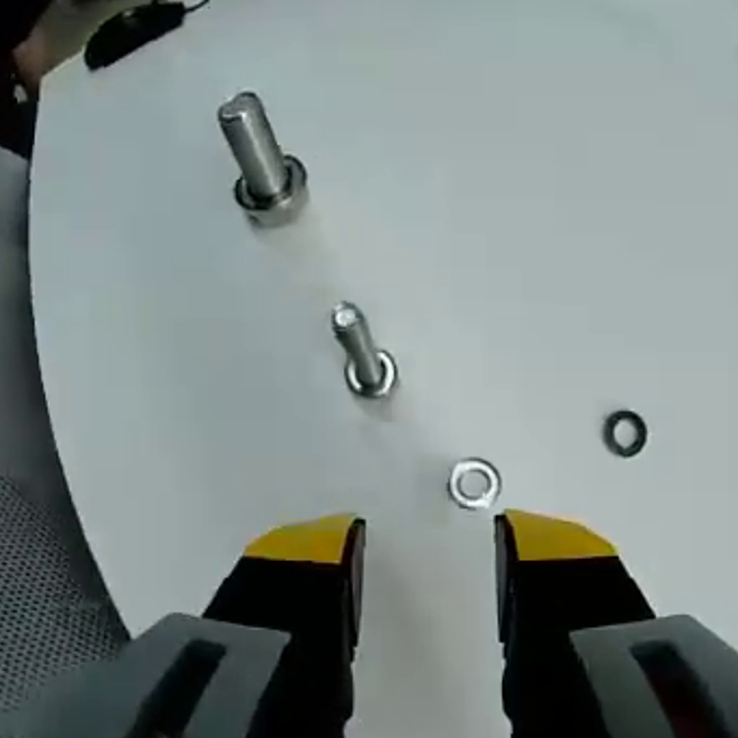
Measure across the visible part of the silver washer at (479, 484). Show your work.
True size ≈ 2.0 cm
Endpoints: (446, 484), (501, 484)
Size in pixels = 501 − 446 = 55 px
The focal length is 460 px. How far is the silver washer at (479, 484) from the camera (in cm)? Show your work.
Distance from the camera = focal length × true size / size in pixels = 460 × 2.0 / 55 = 16.7 cm
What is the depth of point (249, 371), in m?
0.185
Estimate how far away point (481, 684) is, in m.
0.127
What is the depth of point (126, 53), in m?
0.327
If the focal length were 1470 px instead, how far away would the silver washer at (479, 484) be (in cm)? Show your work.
Distance from the camera = focal length × true size / size in pixels = 1470 × 2.0 / 55 = 53.5 cm
